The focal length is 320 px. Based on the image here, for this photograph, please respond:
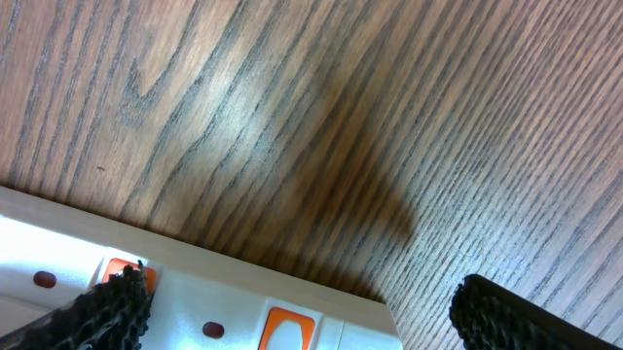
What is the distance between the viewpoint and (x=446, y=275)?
120 mm

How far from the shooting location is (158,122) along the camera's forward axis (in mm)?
110

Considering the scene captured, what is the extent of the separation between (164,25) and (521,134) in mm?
125

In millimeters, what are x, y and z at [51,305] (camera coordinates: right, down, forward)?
(-79, 41, 96)

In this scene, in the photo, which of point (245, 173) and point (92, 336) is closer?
point (92, 336)

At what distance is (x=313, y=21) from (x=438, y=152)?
6.1 cm

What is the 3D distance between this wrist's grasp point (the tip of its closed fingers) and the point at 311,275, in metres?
0.027

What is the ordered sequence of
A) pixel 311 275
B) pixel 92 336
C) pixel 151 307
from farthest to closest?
pixel 311 275
pixel 151 307
pixel 92 336

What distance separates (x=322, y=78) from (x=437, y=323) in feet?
0.343

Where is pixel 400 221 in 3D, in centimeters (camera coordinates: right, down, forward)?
(3.4, 1.8, 11.6)

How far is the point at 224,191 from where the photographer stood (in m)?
0.115

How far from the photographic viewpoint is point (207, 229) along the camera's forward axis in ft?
0.387

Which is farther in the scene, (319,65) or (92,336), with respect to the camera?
(319,65)

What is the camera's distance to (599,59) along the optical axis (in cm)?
10.2

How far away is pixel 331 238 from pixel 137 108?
3.26 inches

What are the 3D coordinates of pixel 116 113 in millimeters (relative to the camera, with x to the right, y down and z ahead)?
(-67, -21, 109)

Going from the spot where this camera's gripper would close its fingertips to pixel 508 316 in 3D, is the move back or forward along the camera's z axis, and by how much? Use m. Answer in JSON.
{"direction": "back", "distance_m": 0.021}

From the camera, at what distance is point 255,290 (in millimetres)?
103

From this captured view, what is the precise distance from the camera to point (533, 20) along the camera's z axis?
100mm

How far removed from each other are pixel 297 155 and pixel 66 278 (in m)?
0.082

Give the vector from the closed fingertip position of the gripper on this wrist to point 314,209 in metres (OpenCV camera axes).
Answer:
(0.002, -0.022, 0.021)

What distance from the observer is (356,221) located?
0.116 metres

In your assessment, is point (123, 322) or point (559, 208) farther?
point (559, 208)

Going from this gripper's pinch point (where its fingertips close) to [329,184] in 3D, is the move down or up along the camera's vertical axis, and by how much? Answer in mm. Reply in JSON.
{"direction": "up", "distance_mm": 31}

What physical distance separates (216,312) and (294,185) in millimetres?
49

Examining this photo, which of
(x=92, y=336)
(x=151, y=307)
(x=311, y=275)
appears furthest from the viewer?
(x=311, y=275)

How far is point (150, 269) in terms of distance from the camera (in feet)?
0.329
